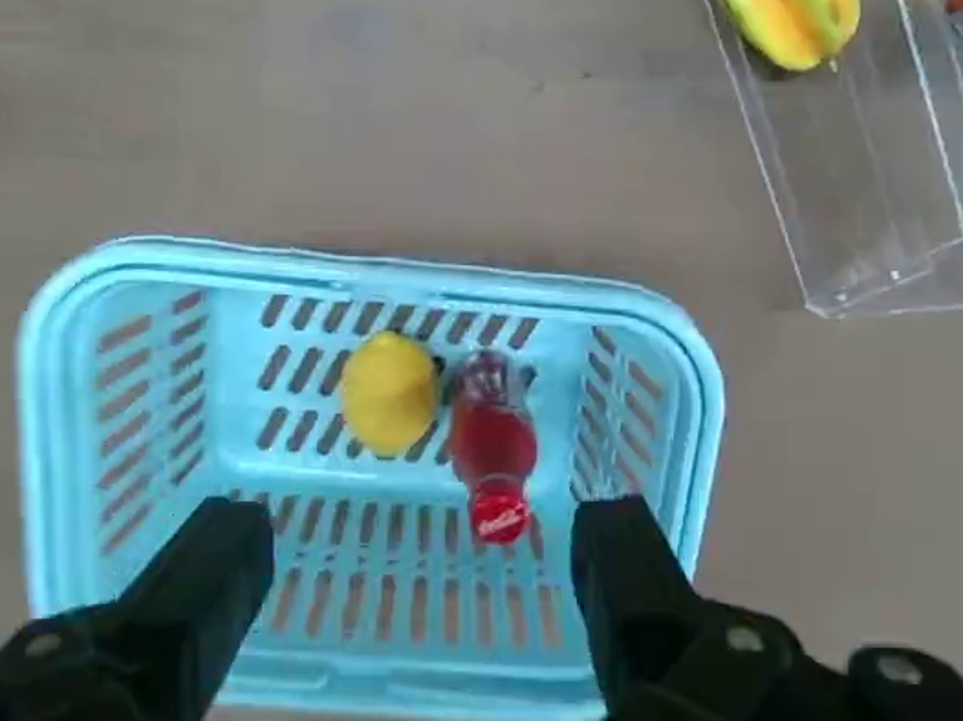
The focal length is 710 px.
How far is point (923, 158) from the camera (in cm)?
48.3
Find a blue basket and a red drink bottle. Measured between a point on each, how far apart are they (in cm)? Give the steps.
Blue basket: pixel (46, 392), depth: about 31.9 cm
Red drink bottle: pixel (491, 449), depth: about 37.1 cm
Offset across the image: about 20.7 cm
Depth offset = 37.1 - 31.9 = 5.2 cm
Distance = sqrt(offset across the image^2 + depth offset^2) = sqrt(20.7^2 + 5.2^2) = 21.3 cm
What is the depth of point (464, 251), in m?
0.491
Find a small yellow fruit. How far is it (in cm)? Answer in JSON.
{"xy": [390, 392], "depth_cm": 44.9}
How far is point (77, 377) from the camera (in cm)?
33.2
